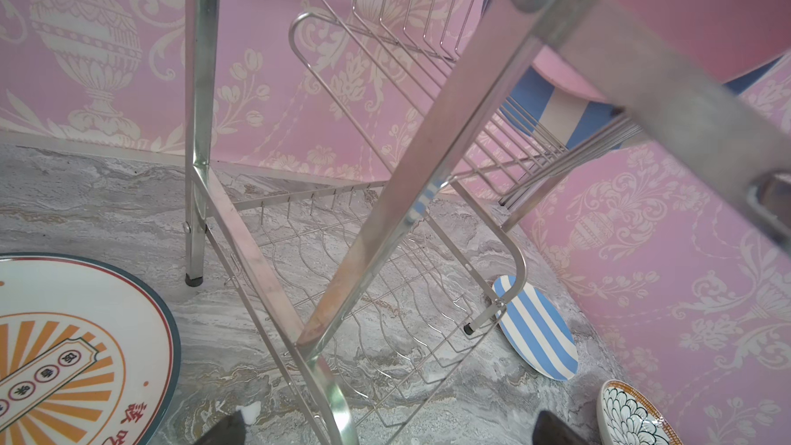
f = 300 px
Given that the cream plate at x=75, y=343 won't move, must the dish rack at x=379, y=256 go left or right to reach it? Answer in JSON. -> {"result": "left"}
When the cream plate at x=75, y=343 is moved over to the dish rack at x=379, y=256, does it end up farther from the camera or closer to it? Answer in JSON. -> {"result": "closer"}
Considering only the vertical axis of the image, is the dish rack at x=379, y=256 down or up from the cream plate at x=75, y=343? Answer in JSON. -> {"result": "up"}
